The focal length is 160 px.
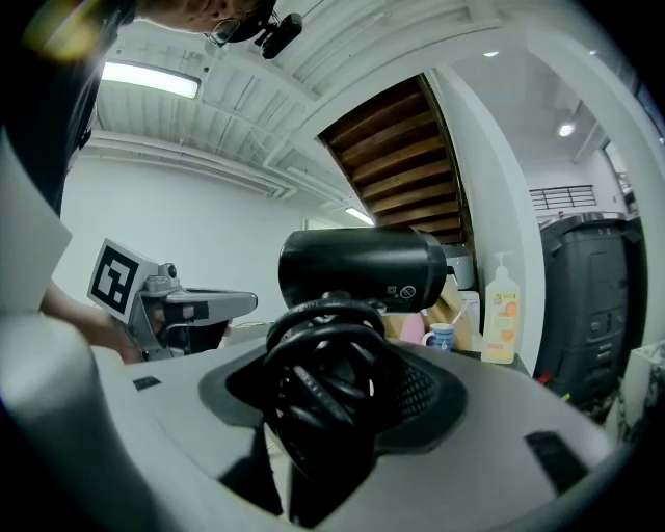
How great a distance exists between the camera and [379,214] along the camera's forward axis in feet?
7.799

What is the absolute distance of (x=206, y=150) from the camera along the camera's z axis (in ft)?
5.300

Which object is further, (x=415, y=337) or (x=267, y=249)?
(x=267, y=249)

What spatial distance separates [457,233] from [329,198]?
2.416 m

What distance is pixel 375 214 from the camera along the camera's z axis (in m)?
2.360

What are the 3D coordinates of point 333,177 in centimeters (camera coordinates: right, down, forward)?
(-1.0, -148.8, 254.9)

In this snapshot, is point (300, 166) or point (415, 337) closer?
point (415, 337)

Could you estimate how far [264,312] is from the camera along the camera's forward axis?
236.4cm

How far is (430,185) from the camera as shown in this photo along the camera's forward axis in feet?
5.595

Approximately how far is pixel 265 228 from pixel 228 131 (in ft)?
5.111

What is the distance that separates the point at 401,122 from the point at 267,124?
1553mm

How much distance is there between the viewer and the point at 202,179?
5.787 feet

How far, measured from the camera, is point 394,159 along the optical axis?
1562mm

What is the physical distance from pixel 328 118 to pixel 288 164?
1.116 metres

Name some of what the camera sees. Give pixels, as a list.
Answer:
- hair dryer [357,269]
- coiled cord [326,379]

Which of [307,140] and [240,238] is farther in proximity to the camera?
[240,238]

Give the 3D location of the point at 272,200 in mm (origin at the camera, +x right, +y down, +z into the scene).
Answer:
(-1104, -1129, 2638)

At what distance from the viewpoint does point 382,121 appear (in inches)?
50.35
